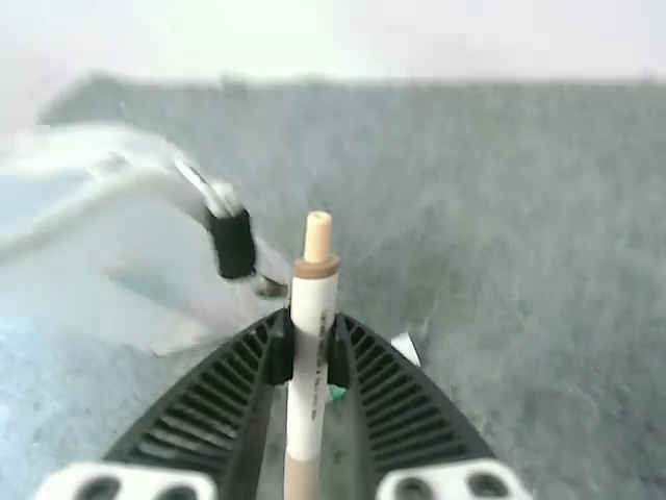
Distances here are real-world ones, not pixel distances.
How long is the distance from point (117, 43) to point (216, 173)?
0.725ft

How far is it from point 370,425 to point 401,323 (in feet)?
0.721

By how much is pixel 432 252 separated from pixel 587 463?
0.157 meters

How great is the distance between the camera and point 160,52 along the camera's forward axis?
52.9 cm

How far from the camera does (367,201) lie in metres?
0.385

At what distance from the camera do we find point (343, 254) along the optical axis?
359mm

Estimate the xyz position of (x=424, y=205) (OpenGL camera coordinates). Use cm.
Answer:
(6.3, 3.5, -36.5)

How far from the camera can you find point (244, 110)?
0.516 metres

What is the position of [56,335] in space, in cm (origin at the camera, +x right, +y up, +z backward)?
(-24.5, -7.3, -40.4)

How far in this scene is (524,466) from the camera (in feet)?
0.802

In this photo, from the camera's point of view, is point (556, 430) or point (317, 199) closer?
point (556, 430)

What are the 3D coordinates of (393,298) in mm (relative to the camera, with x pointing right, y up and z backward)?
(35, -33, -324)

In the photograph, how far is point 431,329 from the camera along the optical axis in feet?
0.989

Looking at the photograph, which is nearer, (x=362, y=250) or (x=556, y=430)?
(x=556, y=430)

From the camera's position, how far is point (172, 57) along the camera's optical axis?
1.740 feet

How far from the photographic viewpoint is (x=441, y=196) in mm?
367

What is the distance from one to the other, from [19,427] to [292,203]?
0.905ft

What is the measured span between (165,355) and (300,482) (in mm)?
238

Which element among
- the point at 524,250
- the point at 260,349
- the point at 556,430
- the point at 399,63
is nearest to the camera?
the point at 260,349

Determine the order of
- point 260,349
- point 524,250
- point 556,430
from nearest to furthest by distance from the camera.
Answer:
point 260,349
point 556,430
point 524,250

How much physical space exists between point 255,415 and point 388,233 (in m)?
0.270

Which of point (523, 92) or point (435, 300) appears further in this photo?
point (523, 92)

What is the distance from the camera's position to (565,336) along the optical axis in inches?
10.84
